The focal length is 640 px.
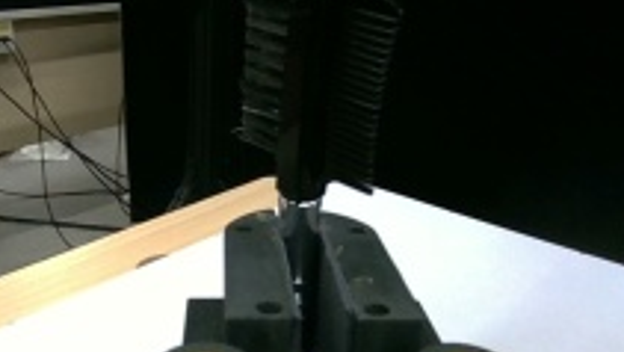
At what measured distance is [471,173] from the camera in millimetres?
1248

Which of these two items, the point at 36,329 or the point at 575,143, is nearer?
the point at 36,329

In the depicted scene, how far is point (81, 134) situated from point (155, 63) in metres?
0.443

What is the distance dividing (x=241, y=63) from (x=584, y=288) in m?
1.070

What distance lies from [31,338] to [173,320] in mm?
94

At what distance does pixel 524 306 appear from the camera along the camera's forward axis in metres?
0.490

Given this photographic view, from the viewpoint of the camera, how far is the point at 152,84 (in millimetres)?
1442

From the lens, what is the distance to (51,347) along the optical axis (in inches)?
15.37

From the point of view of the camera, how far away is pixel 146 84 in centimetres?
143.4

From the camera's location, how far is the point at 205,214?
24.98 inches

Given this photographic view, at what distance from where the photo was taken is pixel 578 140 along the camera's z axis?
1.128m

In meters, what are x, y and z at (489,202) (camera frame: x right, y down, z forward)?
(0.327, 0.052, 1.244)

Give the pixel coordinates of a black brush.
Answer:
(320,75)

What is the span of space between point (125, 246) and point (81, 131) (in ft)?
4.220

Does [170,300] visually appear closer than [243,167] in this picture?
Yes

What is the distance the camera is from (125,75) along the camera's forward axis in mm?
1414

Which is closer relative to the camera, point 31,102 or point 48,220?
point 31,102

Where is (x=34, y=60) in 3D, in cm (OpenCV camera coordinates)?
(-70.2, -29.2, 157.6)
